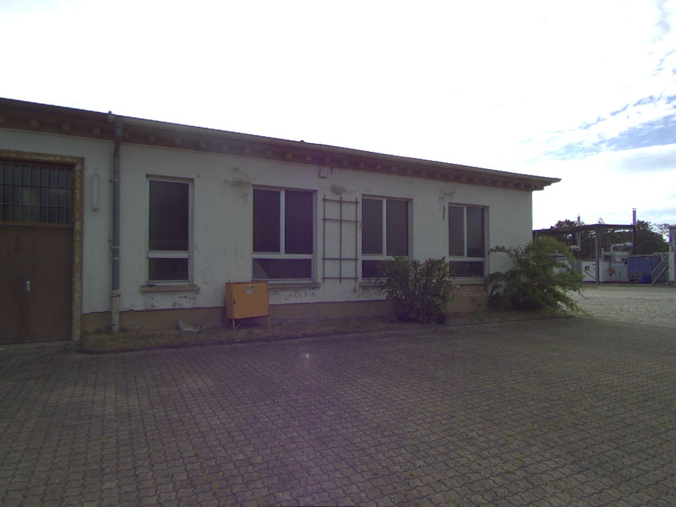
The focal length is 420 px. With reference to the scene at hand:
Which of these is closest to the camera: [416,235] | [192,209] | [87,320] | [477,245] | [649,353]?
[649,353]

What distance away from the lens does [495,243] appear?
13.1 meters

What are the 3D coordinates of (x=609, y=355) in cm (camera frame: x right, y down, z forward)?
(444, 161, 705)

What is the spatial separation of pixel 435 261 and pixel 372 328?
257 centimetres

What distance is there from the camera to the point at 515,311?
38.9 feet

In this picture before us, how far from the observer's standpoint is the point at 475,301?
42.2 feet

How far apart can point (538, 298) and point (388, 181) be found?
5.30 m

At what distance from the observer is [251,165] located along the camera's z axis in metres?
9.49

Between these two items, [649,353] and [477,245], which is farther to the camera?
[477,245]

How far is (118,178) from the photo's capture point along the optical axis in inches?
318

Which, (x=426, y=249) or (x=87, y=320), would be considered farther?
(x=426, y=249)

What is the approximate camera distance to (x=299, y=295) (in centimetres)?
999

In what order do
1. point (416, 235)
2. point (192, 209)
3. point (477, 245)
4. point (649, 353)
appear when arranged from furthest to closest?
point (477, 245)
point (416, 235)
point (192, 209)
point (649, 353)

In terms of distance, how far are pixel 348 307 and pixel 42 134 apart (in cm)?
745

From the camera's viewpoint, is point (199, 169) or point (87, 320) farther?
point (199, 169)

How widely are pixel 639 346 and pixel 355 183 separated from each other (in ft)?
22.2

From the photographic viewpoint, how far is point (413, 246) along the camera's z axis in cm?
1174

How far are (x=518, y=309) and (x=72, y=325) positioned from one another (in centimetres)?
1153

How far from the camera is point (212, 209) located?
9.00 m

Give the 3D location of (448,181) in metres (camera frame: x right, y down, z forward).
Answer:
(3.23, -2.03, 12.43)

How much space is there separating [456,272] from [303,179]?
18.4ft

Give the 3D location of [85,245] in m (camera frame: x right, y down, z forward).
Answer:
(-4.87, -0.15, 7.79)

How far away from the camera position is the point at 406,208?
38.6 feet
